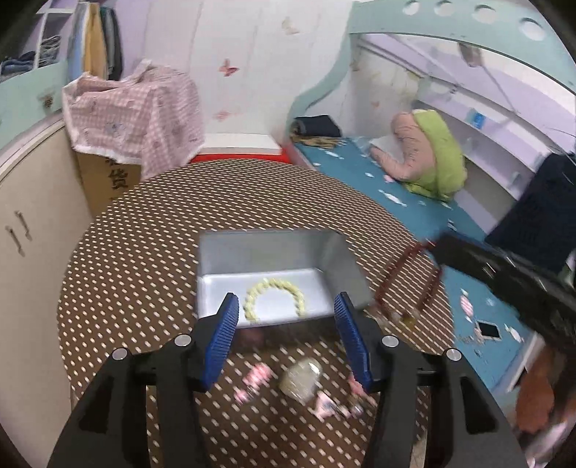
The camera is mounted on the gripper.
the open silver tin box located at (x=258, y=252) camera range (inches)	9
distance between the round brown dotted table located at (x=141, y=252) and the open silver tin box located at (x=258, y=252) (inches)	6
estimated depth of the point at (x=239, y=184) (inches)	16
